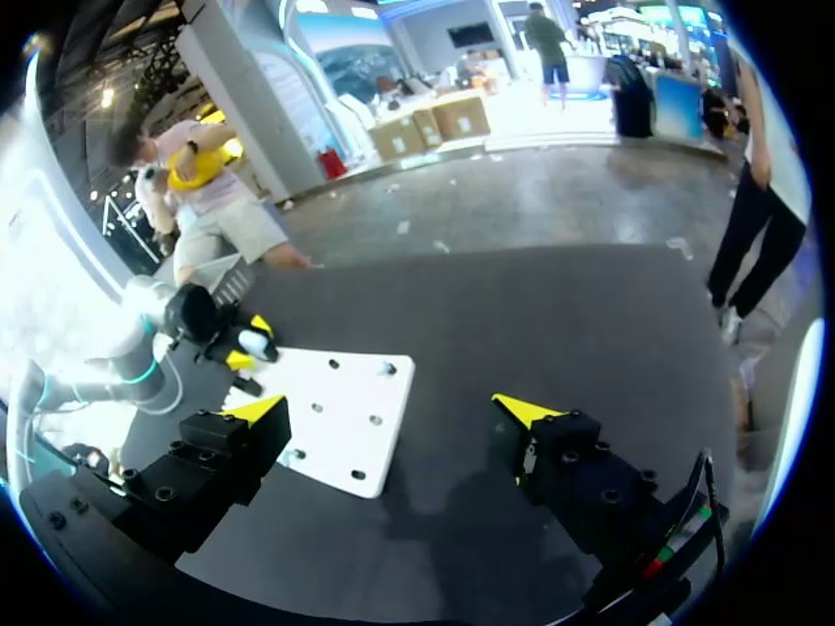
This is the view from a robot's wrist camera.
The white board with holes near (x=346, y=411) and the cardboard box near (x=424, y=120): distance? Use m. about 3.064 m
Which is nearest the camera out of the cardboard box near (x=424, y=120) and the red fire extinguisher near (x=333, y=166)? the cardboard box
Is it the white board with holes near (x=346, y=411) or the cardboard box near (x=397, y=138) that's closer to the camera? the white board with holes
